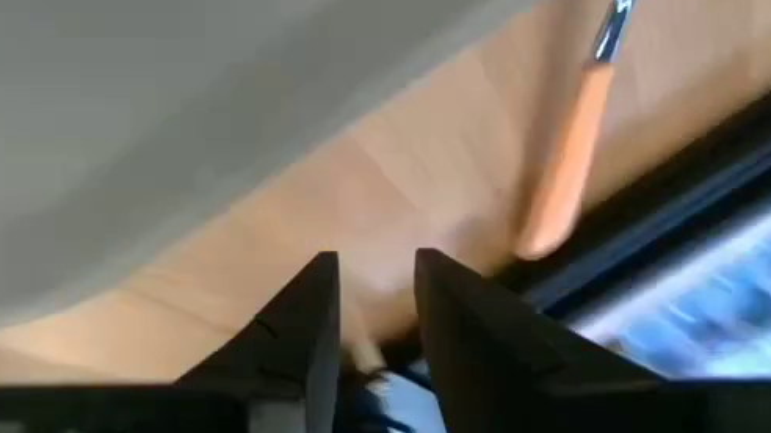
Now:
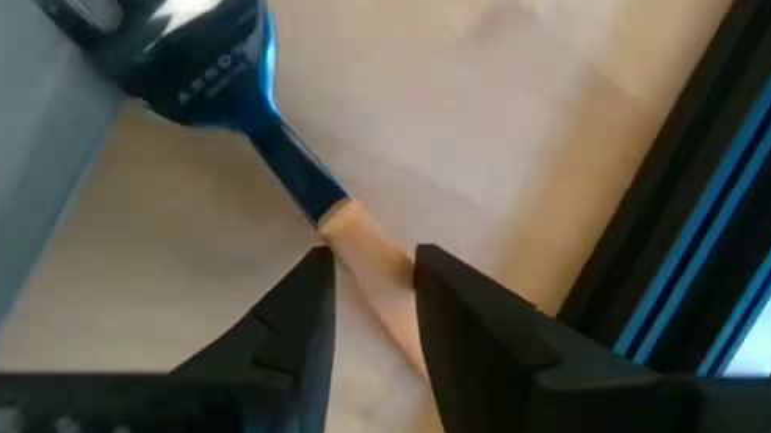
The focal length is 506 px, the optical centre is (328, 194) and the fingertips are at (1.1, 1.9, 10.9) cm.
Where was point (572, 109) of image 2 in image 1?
[723, 64]
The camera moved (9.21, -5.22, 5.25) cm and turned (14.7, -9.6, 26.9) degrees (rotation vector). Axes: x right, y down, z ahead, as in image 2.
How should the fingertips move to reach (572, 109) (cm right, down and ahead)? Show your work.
In image 1: (723, 64)
Lens distortion: small
With the camera's turn undone = (723, 64) rotated by (-14.7, 9.6, -26.9) degrees = (752, -9)
Shift in x = 752 - 572 = 180 px
Pixels from centre = 752 - 328 = 424 px
Depth = (focal length × move right - pixels from centre × move ahead) / shift = (506 × 9.21 - 424 × 5.25) / 180 = (4660.26 - 2226) / 180 = 2434.26 / 180 = 13.5 cm
Right of the camera = (x - centre x) × depth / focal length = (572 - 328) × 13.5 / 506 = 6.5 cm
Down from the camera = (y - centre y) × depth / focal length = (109 - 194) × 13.5 / 506 = -2.3 cm
Offset = (right, down, depth) - fingertips = (6.5, -2.3, 13.5) - (1.1, 1.9, 10.9) = (5.4, -4.2, 2.6) cm
Between the fingers? no
